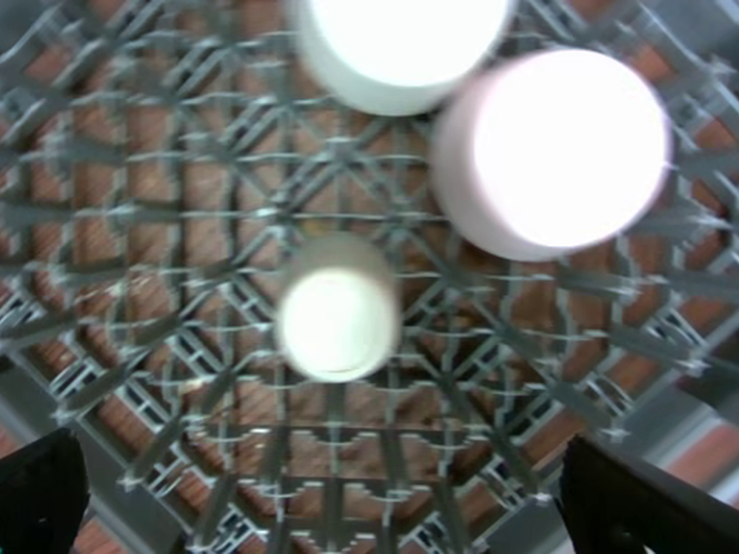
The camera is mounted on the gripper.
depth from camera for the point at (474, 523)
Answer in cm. roughly 36.9 cm
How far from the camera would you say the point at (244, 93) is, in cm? roughly 32.3 cm
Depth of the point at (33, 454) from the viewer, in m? roughly 0.075 m
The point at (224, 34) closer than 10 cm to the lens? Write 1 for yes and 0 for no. 0
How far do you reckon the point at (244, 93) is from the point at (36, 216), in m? roughly 0.151 m
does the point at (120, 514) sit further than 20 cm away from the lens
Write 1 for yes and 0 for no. 1
